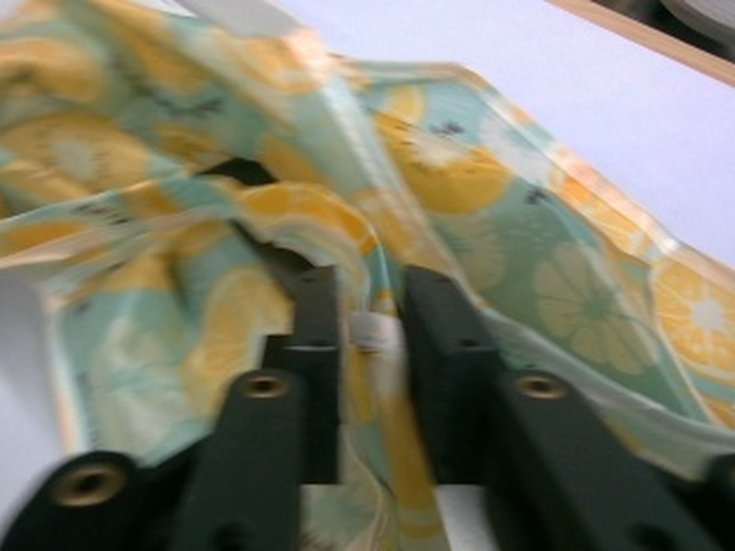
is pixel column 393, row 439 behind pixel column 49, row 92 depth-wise no
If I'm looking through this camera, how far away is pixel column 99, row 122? approximately 18.3 cm
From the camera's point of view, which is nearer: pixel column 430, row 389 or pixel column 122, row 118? pixel column 430, row 389
